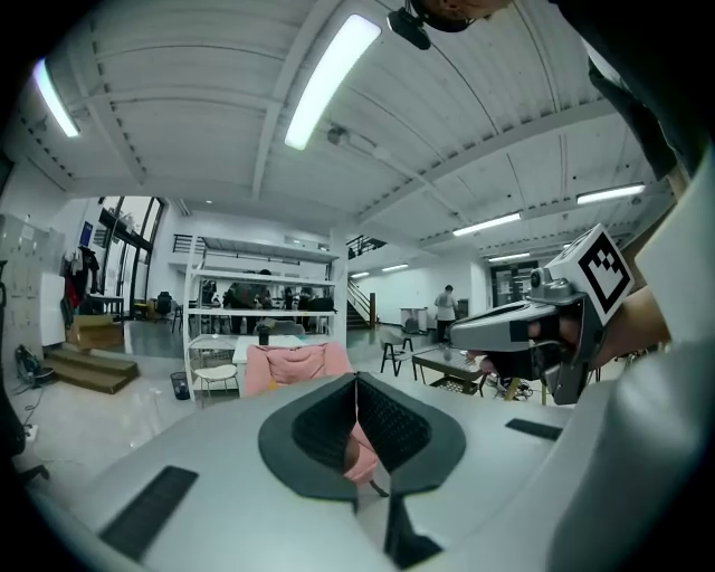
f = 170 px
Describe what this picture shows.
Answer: A fisheye view from a gripper looks across a large white workshop-like room with shelves, chairs, tables and a few people, while a hand holds another gripper device on the right.
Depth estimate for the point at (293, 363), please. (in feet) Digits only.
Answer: 3.2
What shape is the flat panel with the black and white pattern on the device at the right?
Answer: The patterned panel is square.
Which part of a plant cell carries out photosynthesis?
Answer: The chloroplast
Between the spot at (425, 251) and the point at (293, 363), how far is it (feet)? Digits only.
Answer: 14.9
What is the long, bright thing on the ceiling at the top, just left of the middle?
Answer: A ceiling light
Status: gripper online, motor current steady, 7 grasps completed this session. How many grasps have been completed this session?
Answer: 7 grasps have been completed this session.
